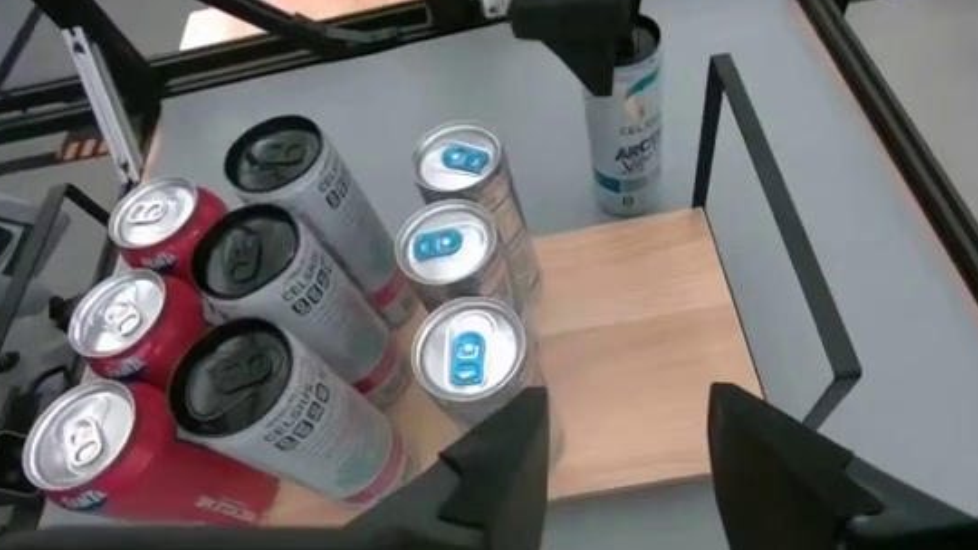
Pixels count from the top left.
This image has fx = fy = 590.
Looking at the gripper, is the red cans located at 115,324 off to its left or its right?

left

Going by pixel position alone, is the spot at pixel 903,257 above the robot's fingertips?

yes

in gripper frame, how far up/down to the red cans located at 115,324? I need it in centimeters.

6.0 cm down

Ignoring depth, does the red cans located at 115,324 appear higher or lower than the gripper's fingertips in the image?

higher

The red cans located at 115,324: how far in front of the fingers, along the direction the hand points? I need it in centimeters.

18.9 cm

